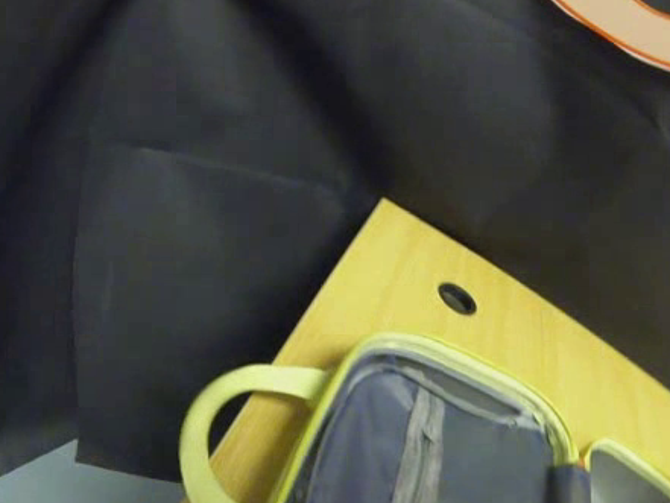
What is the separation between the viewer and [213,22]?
52.5 centimetres

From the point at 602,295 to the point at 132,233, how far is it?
66.0 centimetres

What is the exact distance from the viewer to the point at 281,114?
1.975 ft

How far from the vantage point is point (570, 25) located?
0.457 m

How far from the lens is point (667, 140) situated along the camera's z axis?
0.434 meters

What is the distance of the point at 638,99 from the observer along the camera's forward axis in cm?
44.0

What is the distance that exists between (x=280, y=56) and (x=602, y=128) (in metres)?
0.387

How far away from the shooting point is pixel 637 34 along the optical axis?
0.402m

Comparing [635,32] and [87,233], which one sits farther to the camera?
[87,233]

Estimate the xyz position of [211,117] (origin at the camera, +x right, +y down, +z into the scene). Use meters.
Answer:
(-0.158, -0.205, 0.606)

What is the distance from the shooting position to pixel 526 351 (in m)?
0.521

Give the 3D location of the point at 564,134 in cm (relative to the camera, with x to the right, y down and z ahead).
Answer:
(27.3, -17.0, 52.7)

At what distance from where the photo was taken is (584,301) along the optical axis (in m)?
0.595

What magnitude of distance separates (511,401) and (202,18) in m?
0.575

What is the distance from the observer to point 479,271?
623 millimetres

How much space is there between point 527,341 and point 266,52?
0.504m

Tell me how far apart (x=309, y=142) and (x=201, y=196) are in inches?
6.83

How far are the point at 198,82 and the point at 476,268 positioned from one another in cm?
45.2

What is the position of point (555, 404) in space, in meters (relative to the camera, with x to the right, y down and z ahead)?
(0.241, 0.178, 0.461)

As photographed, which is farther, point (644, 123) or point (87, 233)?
point (87, 233)
